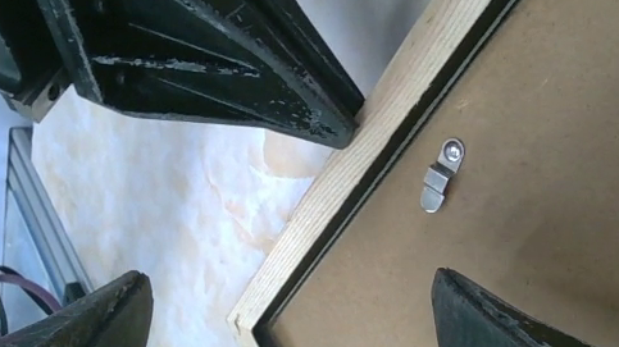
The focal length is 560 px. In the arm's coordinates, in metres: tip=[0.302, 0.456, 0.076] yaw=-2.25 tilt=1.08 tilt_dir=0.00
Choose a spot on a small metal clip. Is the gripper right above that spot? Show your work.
Small metal clip: at (451, 155)
Where the gripper would land: (404, 258)
Gap right in the image ≈ 0.018 m
Gap up in the image ≈ 0.034 m
Image right, in the arm's axes = (cos(yaw), sin(yaw)) = (cos(-2.25), sin(-2.25)) = (-0.628, -0.778)
Image up, in the arm's axes = (-sin(yaw), cos(yaw)) = (0.778, -0.628)
Move = gap right × image right + gap up × image up = 0.018 × (-0.628, -0.778) + 0.034 × (0.778, -0.628) = (0.015, -0.035) m
New position = tip + move = (0.302, 0.456) + (0.015, -0.035) = (0.317, 0.421) m
Distance to move = √(0.015² + (-0.035)²) = 0.038 m
Lined up (within 0.02 m)? 0.038 ≥ 0.02, so no
